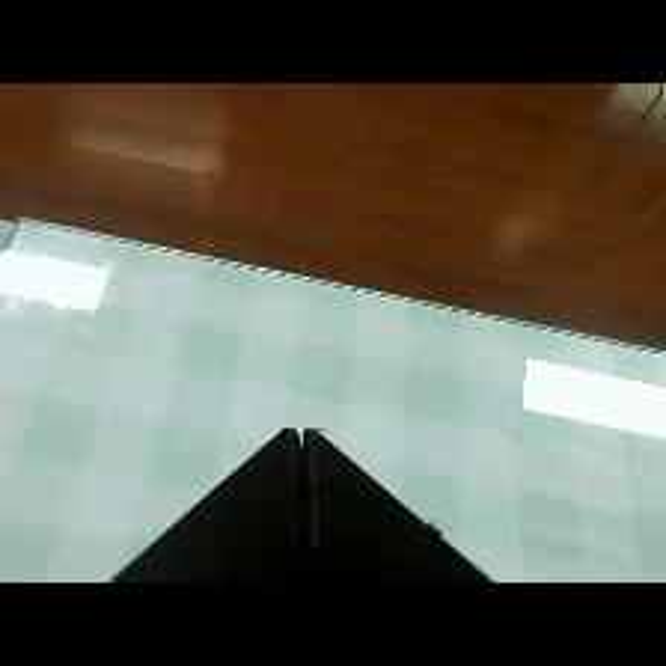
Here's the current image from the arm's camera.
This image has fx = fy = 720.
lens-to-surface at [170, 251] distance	532 millimetres
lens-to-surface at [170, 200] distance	561 millimetres
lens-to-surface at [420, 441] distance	470 millimetres
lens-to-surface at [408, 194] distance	609 millimetres
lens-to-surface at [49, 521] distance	397 millimetres
